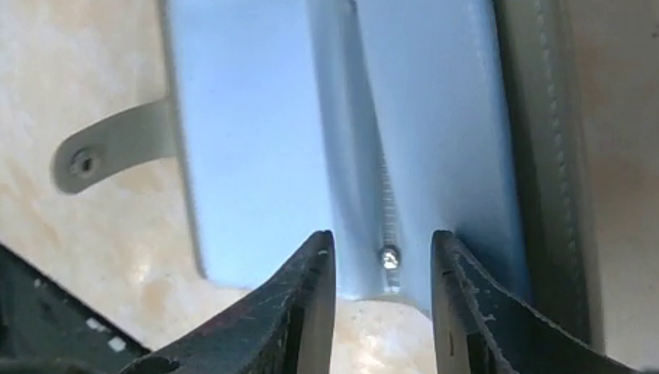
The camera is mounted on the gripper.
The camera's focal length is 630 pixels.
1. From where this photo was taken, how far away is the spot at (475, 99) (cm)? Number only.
13.1
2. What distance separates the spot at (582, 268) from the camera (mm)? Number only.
126
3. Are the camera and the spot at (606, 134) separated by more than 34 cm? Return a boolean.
False
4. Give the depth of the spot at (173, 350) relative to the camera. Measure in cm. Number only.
8.5
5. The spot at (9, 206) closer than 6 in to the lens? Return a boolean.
False
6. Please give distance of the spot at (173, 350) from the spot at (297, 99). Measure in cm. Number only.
10.4
